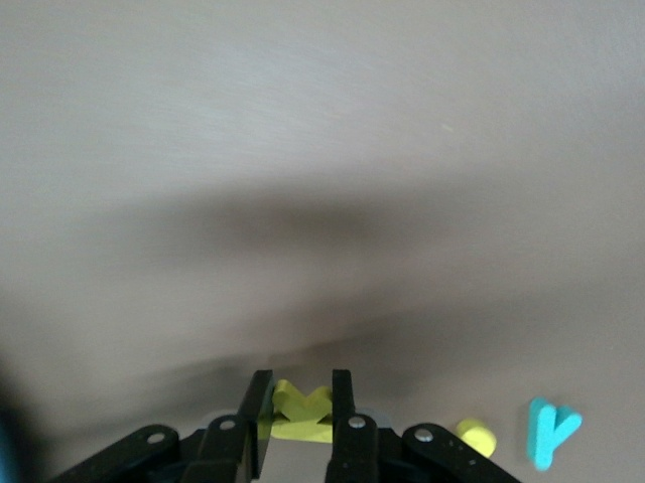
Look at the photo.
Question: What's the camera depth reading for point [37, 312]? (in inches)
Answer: 6.2 inches.

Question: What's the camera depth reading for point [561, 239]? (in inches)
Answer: 6.9 inches.

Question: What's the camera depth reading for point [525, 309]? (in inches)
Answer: 7.1 inches.

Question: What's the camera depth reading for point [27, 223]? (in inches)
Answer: 6.0 inches.

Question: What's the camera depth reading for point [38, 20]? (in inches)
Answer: 5.5 inches.

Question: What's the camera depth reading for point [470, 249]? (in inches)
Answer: 6.7 inches.

